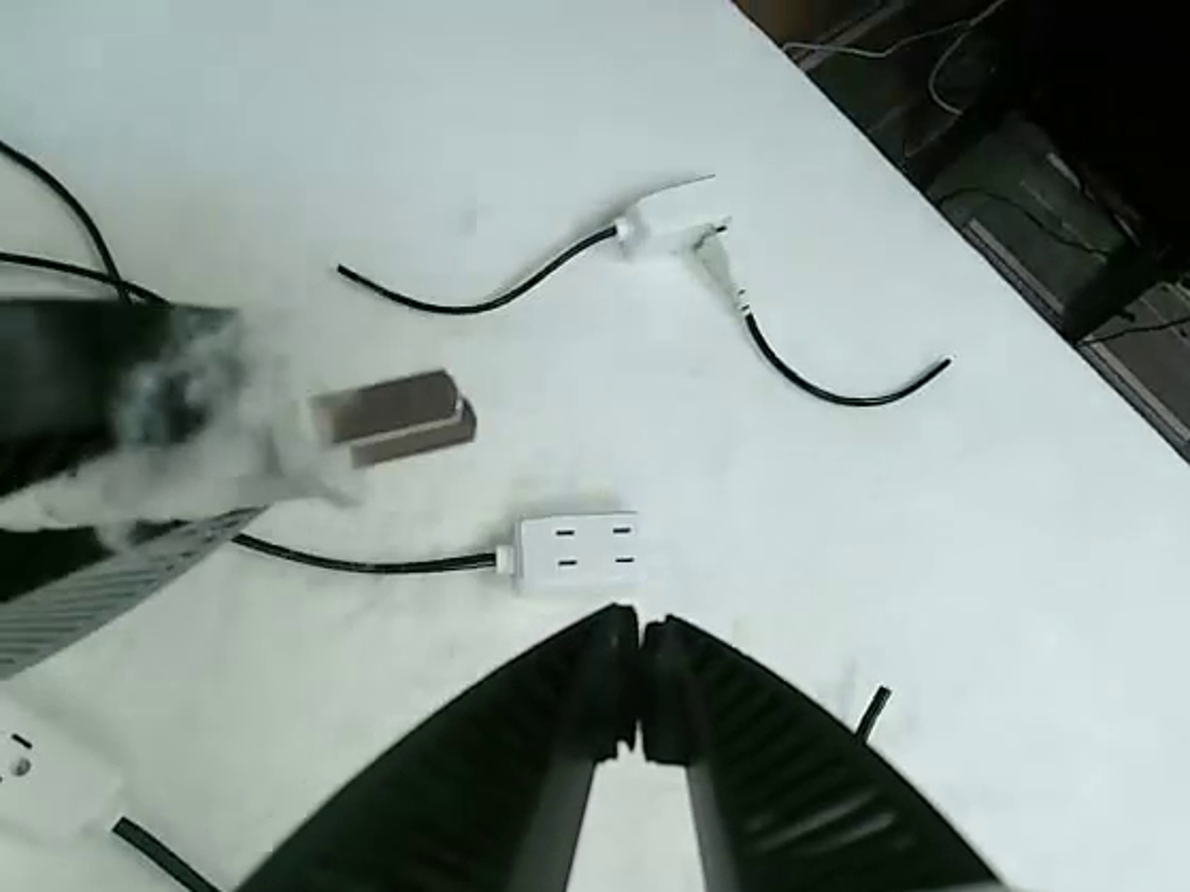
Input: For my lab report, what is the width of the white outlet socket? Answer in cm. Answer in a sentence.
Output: I'd put it at 3.2 centimeters.
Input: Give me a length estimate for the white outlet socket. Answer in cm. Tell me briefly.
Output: Maybe 5.7 centimeters.
